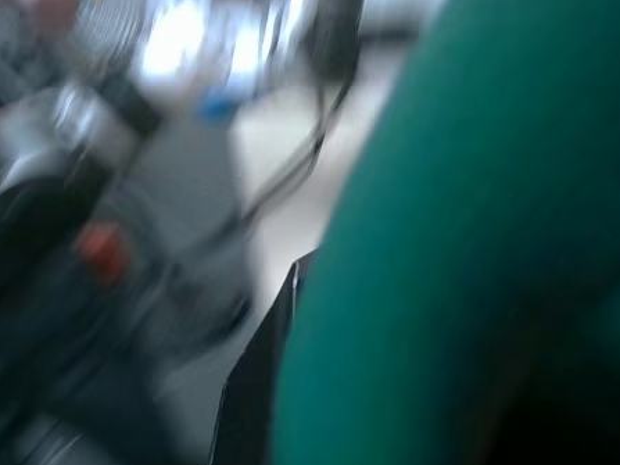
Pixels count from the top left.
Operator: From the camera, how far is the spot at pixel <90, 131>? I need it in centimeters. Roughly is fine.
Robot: 38 centimeters
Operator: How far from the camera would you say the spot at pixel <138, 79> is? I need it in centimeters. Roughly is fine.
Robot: 38 centimeters
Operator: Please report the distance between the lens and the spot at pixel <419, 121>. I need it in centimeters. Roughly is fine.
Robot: 6 centimeters
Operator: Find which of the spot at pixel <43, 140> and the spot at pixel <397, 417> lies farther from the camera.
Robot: The spot at pixel <43, 140>
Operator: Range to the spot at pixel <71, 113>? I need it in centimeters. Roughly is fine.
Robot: 37 centimeters
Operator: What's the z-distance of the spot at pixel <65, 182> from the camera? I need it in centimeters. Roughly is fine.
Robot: 38 centimeters
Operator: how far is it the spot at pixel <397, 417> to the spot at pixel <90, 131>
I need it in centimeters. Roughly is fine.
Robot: 37 centimeters
